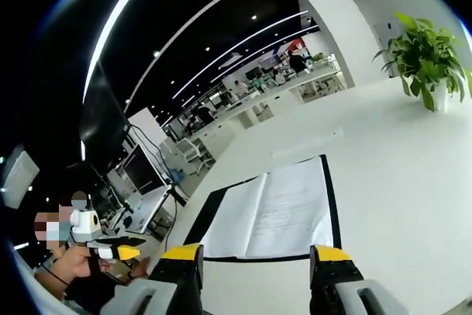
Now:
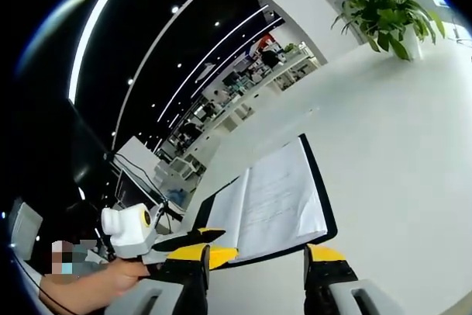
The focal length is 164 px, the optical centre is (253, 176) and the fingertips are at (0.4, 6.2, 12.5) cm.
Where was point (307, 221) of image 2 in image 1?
[319, 236]
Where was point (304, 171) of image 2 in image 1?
[321, 191]
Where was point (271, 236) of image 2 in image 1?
[283, 242]
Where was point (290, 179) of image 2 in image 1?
[307, 195]
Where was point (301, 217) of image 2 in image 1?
[314, 232]
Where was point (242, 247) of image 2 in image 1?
[253, 246]
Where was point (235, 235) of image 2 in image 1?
[247, 234]
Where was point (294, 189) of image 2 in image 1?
[310, 206]
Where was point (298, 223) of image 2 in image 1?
[311, 237]
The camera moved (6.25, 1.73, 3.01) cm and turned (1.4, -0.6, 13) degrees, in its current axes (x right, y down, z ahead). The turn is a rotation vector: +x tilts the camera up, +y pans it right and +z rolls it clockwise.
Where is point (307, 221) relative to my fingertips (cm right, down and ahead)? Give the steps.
In image 1: (319, 236)
Lens distortion: too large to triangulate
Depth ~ 23.5 cm
Right of the camera ~ 8.3 cm
Down from the camera ~ 6.9 cm
From the fingertips = (right, down, depth) - fingertips = (8.3, 6.9, 23.5) - (0.4, 6.2, 12.5) = (7.9, 0.7, 11.0) cm
If I closed now, would that point be between the fingertips? no
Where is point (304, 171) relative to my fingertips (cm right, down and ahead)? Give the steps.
In image 1: (321, 191)
Lens distortion: too large to triangulate
Depth ~ 32.5 cm
Right of the camera ~ 10.6 cm
Down from the camera ~ -0.9 cm
From the fingertips = (right, down, depth) - fingertips = (10.6, -0.9, 32.5) - (0.4, 6.2, 12.5) = (10.2, -7.1, 20.0) cm
If I closed now, would that point be between the fingertips? no
